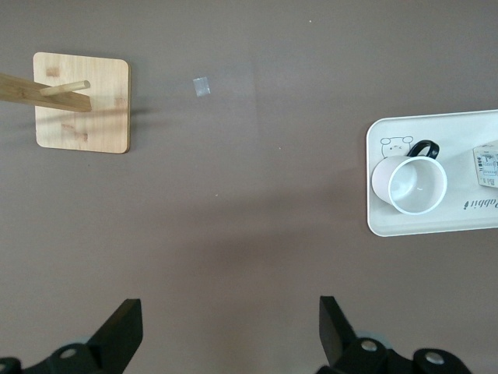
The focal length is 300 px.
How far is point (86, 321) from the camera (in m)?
0.60
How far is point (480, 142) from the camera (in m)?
0.55
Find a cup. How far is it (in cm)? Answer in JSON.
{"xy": [410, 182], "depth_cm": 56.2}
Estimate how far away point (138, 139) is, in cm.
54.2
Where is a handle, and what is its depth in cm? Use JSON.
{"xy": [422, 143], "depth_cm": 53.6}
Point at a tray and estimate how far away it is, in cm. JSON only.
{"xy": [469, 206], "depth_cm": 57.2}
